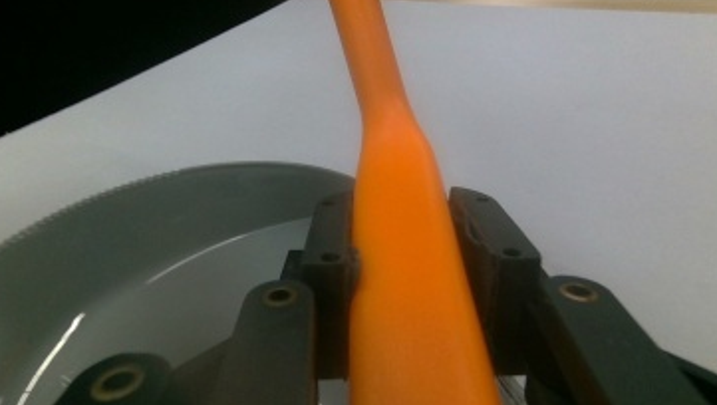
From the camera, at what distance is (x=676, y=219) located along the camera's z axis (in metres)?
0.161

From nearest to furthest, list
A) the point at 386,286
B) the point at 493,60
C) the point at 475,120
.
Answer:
the point at 386,286
the point at 475,120
the point at 493,60

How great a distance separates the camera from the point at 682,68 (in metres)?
0.243

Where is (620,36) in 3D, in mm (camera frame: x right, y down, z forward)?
(177, -112, 287)

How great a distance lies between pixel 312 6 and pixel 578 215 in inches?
15.59

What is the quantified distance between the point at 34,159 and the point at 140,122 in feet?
0.238

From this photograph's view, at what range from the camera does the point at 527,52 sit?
0.963 ft

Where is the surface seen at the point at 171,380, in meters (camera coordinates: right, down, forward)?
(-0.026, 0.025, 0.059)

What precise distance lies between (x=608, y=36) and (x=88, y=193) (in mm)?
348

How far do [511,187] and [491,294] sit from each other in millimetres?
124

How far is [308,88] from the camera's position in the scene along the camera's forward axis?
0.310m

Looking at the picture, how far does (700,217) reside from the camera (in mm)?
160

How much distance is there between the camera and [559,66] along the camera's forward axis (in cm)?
27.1

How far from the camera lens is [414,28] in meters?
0.368

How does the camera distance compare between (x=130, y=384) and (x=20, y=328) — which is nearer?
(x=130, y=384)

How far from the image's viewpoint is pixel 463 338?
2.76 inches

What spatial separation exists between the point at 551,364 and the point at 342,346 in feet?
0.116

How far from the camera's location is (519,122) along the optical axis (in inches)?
9.07

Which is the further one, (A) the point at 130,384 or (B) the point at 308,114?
(B) the point at 308,114

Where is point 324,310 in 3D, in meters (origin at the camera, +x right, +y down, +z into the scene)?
(-0.006, 0.020, 0.078)

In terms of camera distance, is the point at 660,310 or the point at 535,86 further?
the point at 535,86

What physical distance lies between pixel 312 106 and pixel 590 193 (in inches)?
6.99

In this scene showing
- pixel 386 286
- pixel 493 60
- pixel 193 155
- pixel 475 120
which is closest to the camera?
pixel 386 286
